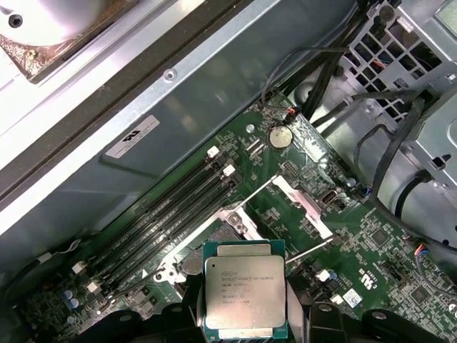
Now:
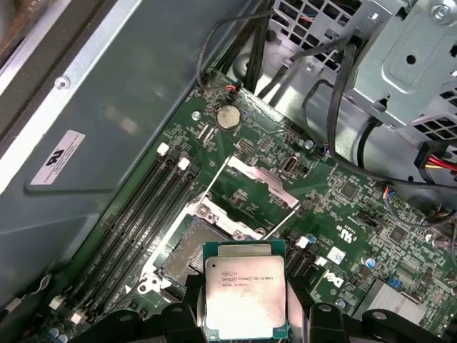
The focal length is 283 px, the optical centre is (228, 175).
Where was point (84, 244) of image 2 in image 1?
[116, 220]
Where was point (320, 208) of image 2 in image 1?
[347, 247]
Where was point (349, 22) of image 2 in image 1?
[423, 77]
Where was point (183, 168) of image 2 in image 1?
[227, 174]
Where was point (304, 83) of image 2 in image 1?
[359, 123]
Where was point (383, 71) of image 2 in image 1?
[449, 131]
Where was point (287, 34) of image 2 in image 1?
[355, 73]
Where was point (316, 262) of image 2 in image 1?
[332, 299]
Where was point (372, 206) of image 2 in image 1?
[400, 259]
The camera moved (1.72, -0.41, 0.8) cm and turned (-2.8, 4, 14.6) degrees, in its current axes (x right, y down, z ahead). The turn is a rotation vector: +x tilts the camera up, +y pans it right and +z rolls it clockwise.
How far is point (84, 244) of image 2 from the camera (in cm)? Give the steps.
Same point in image 1: (116, 220)
Lens distortion: small
With the camera's turn undone = (116, 220) rotated by (2.8, -4, -14.6) degrees = (108, 237)
Parallax in x = 108 - 84 = 24 px
Pixels from centre = 108 - 228 = -120 px
Depth = (focal length · move right - pixels from centre · move ahead) / parallax = (283 · 1.72 - (-120) · 0.8) / 24 = (486.76 - (-96)) / 24 = 582.76 / 24 = 24.3 cm
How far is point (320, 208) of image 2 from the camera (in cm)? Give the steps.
Same point in image 1: (347, 247)
Lens distortion: small
With the camera's turn undone = (347, 247) rotated by (2.8, -4, -14.6) degrees = (336, 202)
Parallax in x = 336 - 320 = 16 px
Pixels from centre = 336 - 228 = 108 px
Depth = (focal length · move right - pixels from centre · move ahead) / parallax = (283 · 1.72 - 108 · 0.8) / 16 = (486.76 - 86.4) / 16 = 400.36 / 16 = 25.0 cm
